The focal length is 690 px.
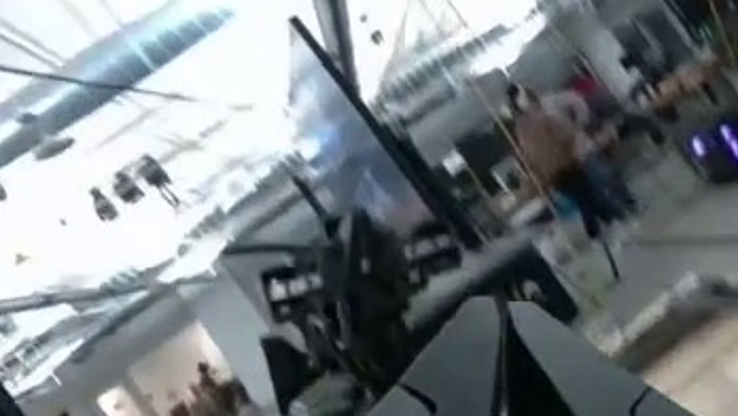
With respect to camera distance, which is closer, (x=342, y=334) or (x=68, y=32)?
(x=342, y=334)

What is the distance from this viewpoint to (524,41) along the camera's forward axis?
4.287 metres

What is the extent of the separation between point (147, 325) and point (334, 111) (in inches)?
139.44

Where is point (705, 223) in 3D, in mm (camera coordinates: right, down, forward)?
(2072, 97, 4026)

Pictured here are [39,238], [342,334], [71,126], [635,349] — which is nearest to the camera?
[342,334]

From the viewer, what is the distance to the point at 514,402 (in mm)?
88

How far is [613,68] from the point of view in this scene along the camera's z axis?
13.979 feet

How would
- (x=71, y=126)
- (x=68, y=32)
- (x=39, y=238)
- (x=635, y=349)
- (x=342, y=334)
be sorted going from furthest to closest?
(x=39, y=238) > (x=71, y=126) > (x=68, y=32) > (x=635, y=349) > (x=342, y=334)

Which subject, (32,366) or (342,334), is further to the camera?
(32,366)

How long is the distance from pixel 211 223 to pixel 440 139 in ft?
5.136

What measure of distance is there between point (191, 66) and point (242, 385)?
199.1cm

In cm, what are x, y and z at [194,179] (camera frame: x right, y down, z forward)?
(-110.1, -18.3, 451.0)

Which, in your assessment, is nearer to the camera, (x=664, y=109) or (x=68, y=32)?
(x=68, y=32)

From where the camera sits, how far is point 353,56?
429.8cm

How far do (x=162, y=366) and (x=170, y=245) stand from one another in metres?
0.758

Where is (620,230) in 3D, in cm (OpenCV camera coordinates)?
(160.3, 14.1, 422.1)

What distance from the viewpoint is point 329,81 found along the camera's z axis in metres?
1.233

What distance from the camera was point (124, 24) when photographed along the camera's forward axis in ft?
12.617

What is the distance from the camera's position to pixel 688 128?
422.0 cm

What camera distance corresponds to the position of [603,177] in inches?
167.14

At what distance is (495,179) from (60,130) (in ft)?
8.422

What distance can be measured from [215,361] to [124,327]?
1.967 ft

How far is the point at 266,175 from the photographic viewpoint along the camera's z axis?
14.925ft
